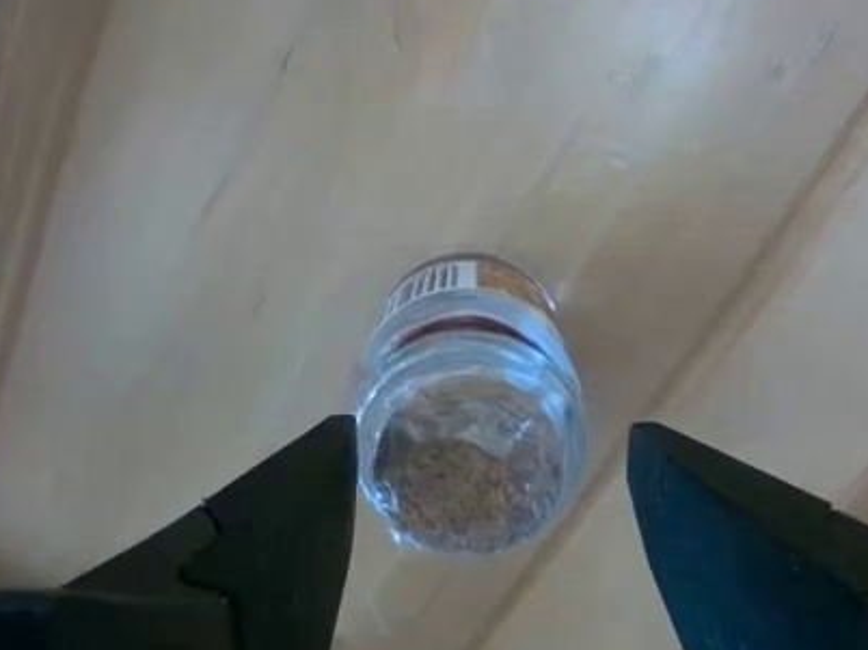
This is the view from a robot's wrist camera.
- The gripper needs to line up with the spice jar at <471, 398>; what side-to-side move does that take?
- 0.4 cm to the left
- in my own camera frame should I move up or down so I'm pointing straight at the spice jar at <471, 398>
[A] down
[B] up
- B
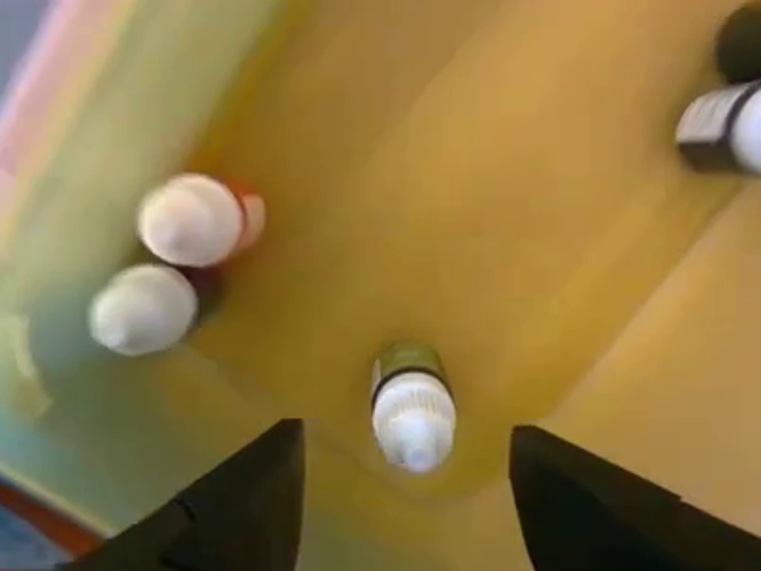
- The gripper needs to line up with the white cap at <145, 306>; what side-to-side move does that take?
[A] 4.9 cm to the left
[B] 4.9 cm to the right
- A
- in my own camera frame should I move up or down so I'm pointing straight at the tiny white-capped bottle at <200, 213>
[A] up
[B] down
- A
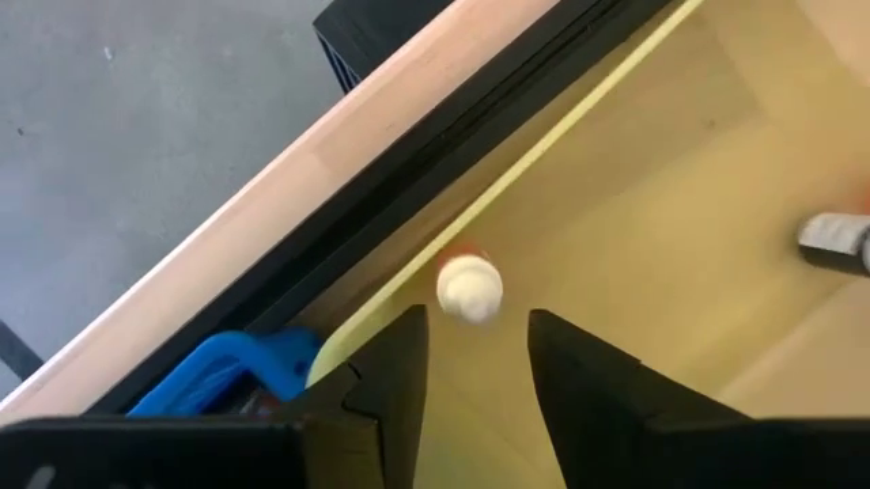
- The gripper needs to line up with the tiny bottle at <835, 232>; what side-to-side move does that take?
[A] 11.6 cm to the right
[B] 11.6 cm to the left
- A
- in my own camera frame should I move up or down so I'm pointing straight at the tiny bottle at <835, 232>
[A] up
[B] down
- A
